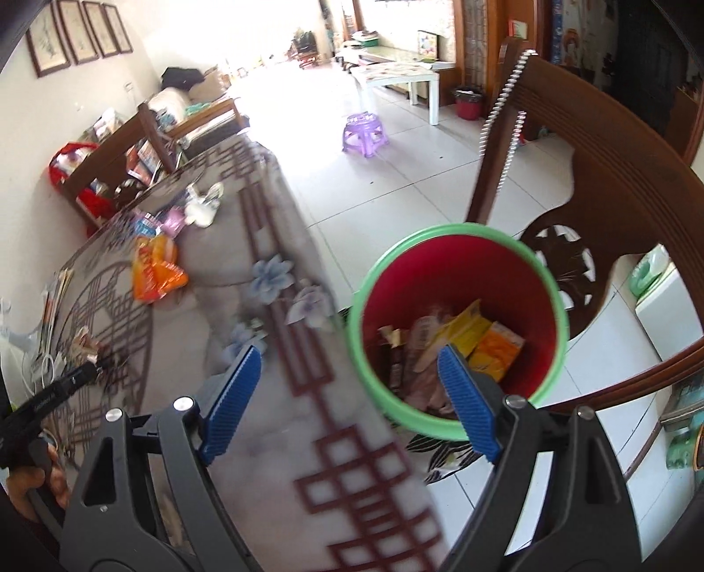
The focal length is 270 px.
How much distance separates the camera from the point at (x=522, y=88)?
That's 0.222 metres.
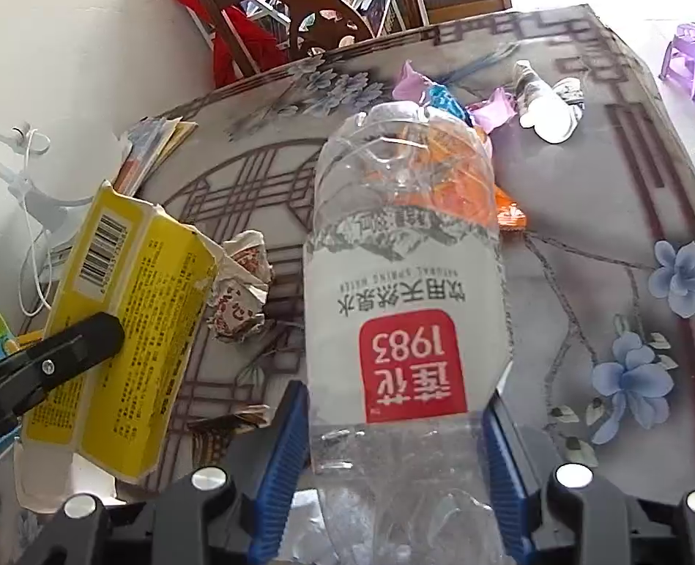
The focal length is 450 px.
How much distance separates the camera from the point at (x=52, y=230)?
That's 0.617 metres.
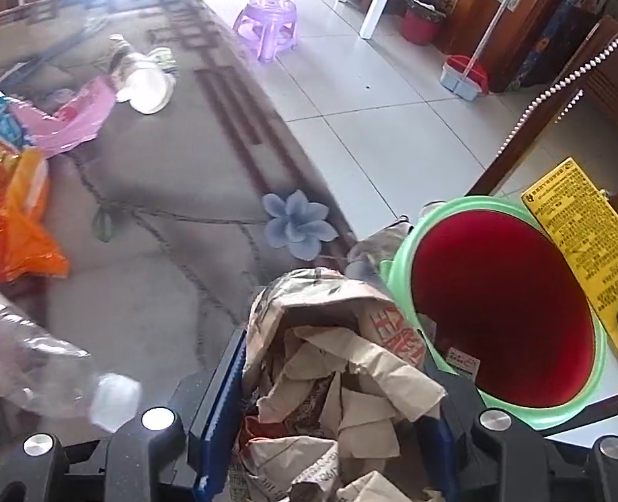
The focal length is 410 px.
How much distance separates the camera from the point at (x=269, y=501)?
That's 0.079 metres.
